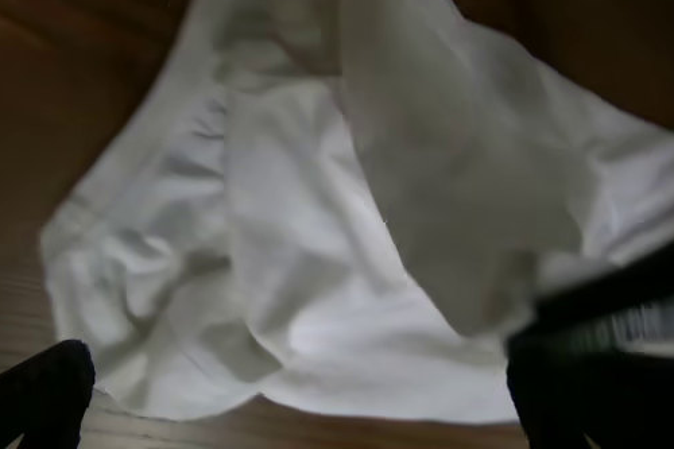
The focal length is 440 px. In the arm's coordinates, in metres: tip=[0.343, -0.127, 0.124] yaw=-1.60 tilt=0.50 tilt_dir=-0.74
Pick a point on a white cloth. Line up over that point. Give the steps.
White cloth: at (235, 291)
Spot straight below the gripper: (214, 255)
Gap right in the picture ≈ 0.007 m
Gap up in the picture ≈ -0.015 m
Picture right, in the arm's axes = (cos(yaw), sin(yaw)) = (cos(-1.60), sin(-1.60)) = (-0.029, -1.000)
Picture up, in the arm's axes = (-sin(yaw), cos(yaw)) = (1.000, -0.029)
Move = gap right · picture right + gap up · picture up = 0.007 · (-0.029, -1.000) + (-0.015) · (1.000, -0.029) = (-0.015, -0.007) m
Target = tip + move = (0.343, -0.127) + (-0.015, -0.007) = (0.328, -0.134) m
Length of the move = √((-0.015)² + (-0.007)²) = 0.017 m
Lined up before moving (within 0.02 m)? 0.017 < 0.02, so yes
